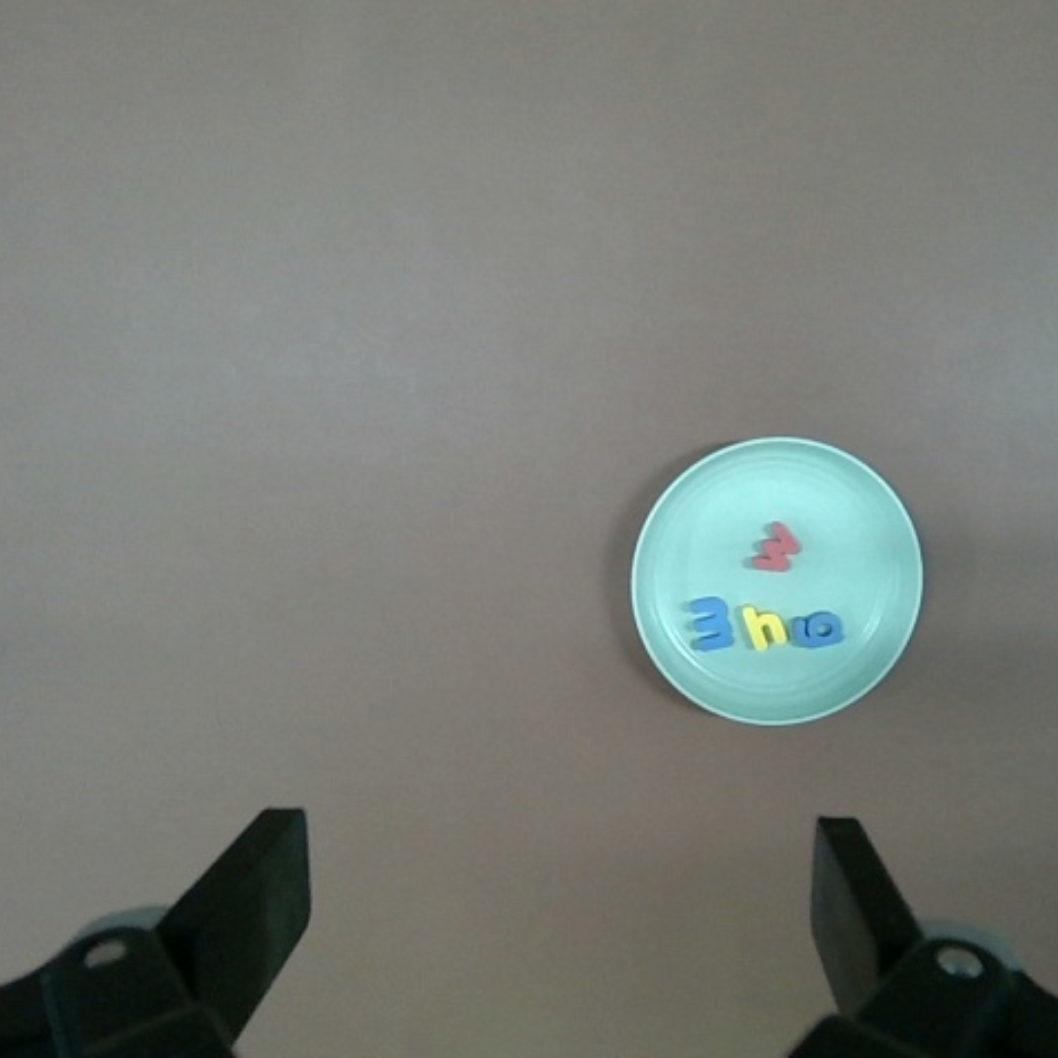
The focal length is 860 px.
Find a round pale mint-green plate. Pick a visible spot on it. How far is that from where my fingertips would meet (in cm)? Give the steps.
Where the fingertips would meet: pixel (562, 860), depth ~ 16.4 cm
Round pale mint-green plate: pixel (855, 571), depth ~ 60.7 cm
Ahead = object depth - fingertip depth = 60.7 - 16.4 = 44.3 cm
Right of the fingertips ~ 17.8 cm
Down from the fingertips ~ -3.7 cm
Total distance = sqrt(ahead**2 + right**2 + down**2) = sqrt(44.3**2 + 17.8**2 + (-3.7)**2) = 47.9 cm
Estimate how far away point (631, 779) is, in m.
0.627
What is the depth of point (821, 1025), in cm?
8.8
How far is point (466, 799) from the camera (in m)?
0.626
